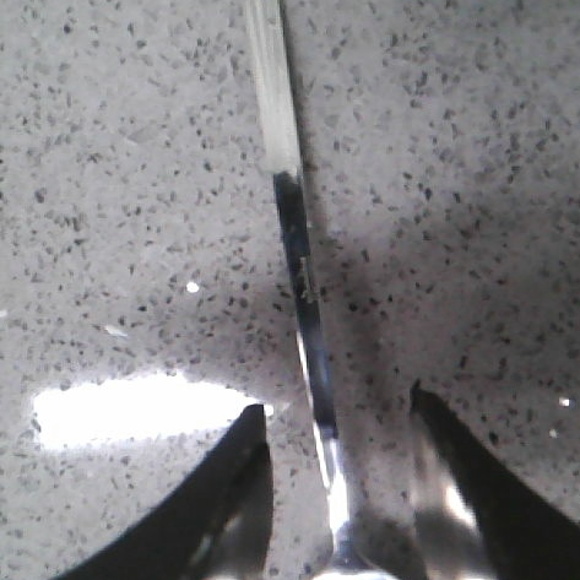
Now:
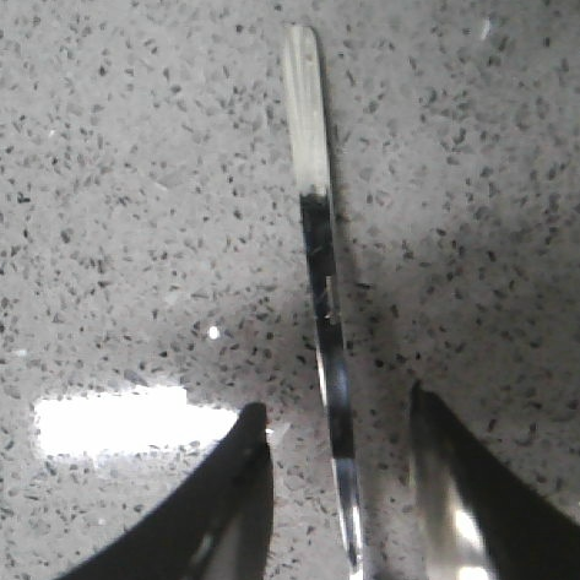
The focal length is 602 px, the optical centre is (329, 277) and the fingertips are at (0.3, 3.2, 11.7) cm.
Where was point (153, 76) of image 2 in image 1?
[118, 32]
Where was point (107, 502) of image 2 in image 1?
[94, 455]
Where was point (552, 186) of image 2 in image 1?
[513, 125]
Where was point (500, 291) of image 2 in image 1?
[467, 232]
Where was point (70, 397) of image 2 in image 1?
[52, 355]
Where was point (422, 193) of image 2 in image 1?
[387, 137]
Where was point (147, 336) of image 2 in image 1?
[125, 291]
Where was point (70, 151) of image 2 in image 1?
[40, 111]
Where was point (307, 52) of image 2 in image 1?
[269, 14]
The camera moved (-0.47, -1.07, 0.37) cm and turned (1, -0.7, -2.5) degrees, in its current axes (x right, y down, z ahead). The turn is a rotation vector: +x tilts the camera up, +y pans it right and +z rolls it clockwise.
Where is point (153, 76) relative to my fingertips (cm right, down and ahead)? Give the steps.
Same point in image 1: (118, 32)
Lens distortion: small
With the camera's turn undone = (118, 32) rotated by (-1, 0.7, 2.5) degrees = (138, 36)
Parallax in y = 36 - 76 = -40 px
Pixels from centre = 36 - 277 = -241 px
Depth = (focal length × move down - pixels from centre × move ahead) / parallax = (602 × (-1.07) - (-241) × 0.37) / (-40) = (-644.14 - (-89.17)) / (-40) = -554.97 / (-40) = 13.9 cm
Right of the camera = (x - centre x) × depth / focal length = (153 - 329) × 13.9 / 602 = -4.1 cm
Down from the camera = (y - centre y) × depth / focal length = (76 - 277) × 13.9 / 602 = -4.6 cm
Offset = (right, down, depth) - fingertips = (-4.1, -4.6, 13.9) - (0.3, 3.2, 11.7) = (-4.4, -7.8, 2.2) cm
Between the fingers? no
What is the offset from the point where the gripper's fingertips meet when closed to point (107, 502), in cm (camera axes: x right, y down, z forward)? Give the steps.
Same point in image 1: (94, 455)
Lens distortion: small
With the camera's turn undone = (94, 455) rotated by (-1, 0.7, 2.5) degrees = (93, 455)
Parallax in y = 455 - 502 = -47 px
Pixels from centre = 455 - 277 = 178 px
Depth = (focal length × move down - pixels from centre × move ahead) / parallax = (602 × (-1.07) - 178 × 0.37) / (-47) = (-644.14 - 65.86) / (-47) = -710 / (-47) = 15.1 cm
Right of the camera = (x - centre x) × depth / focal length = (107 - 329) × 15.1 / 602 = -5.6 cm
Down from the camera = (y - centre y) × depth / focal length = (502 - 277) × 15.1 / 602 = 5.6 cm
Offset = (right, down, depth) - fingertips = (-5.6, 5.6, 15.1) - (0.3, 3.2, 11.7) = (-5.9, 2.4, 3.4) cm
Between the fingers? no
